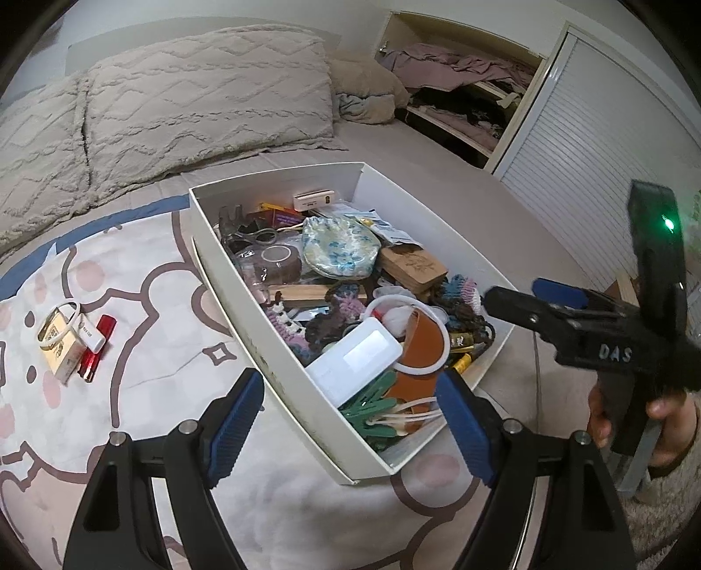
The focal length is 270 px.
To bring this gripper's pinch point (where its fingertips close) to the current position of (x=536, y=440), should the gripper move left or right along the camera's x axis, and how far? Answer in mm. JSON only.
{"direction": "right", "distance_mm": 58}

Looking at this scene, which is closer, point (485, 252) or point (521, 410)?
point (521, 410)

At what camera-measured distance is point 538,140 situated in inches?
26.48

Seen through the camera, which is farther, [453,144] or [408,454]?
[453,144]

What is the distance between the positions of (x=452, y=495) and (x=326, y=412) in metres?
0.188

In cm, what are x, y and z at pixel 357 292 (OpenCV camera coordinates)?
(0.8, -0.7, 22.5)

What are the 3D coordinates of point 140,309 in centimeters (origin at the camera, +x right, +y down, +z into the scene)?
(-23.5, 1.0, 24.0)

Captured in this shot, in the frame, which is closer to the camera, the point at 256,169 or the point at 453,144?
the point at 256,169

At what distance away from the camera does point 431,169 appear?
75.0 cm

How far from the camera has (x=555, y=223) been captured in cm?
76.7

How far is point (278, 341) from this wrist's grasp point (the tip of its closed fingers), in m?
0.053

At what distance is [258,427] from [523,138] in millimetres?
1142

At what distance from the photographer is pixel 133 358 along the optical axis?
209 millimetres

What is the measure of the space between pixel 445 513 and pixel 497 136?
128.2 centimetres

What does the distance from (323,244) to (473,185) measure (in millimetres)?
758

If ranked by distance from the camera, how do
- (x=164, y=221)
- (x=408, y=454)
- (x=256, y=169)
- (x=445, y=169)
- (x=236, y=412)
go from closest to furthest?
(x=236, y=412)
(x=408, y=454)
(x=164, y=221)
(x=256, y=169)
(x=445, y=169)

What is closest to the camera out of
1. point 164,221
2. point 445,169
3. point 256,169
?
point 164,221

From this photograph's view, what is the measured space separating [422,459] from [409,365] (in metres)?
0.116

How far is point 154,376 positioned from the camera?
0.683 feet

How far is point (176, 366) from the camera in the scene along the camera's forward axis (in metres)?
0.224

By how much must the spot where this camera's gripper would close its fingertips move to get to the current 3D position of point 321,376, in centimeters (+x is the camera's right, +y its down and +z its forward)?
(-1.9, 2.0, 6.0)

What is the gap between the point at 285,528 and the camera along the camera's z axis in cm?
16.2

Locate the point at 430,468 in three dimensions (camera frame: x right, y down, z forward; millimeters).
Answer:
(84, 170, 225)

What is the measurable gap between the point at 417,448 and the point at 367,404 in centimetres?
5.2

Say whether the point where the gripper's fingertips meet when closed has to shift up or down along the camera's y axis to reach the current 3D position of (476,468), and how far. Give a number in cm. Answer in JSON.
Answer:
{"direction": "down", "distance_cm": 1.9}

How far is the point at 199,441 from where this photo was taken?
0.065m

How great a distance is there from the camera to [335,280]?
0.831 feet
